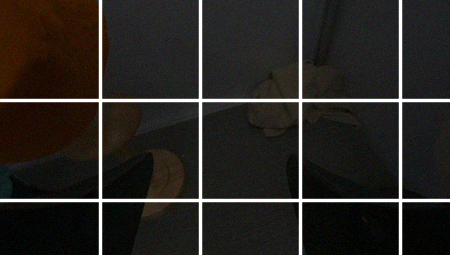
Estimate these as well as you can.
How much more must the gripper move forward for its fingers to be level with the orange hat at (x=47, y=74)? Roughly 2.4 in.
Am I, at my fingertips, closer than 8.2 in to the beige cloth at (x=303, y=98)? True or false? False.
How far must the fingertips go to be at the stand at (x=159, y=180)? Roughly 13.8 in.
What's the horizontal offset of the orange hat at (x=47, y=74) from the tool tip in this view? 5.1 in left.
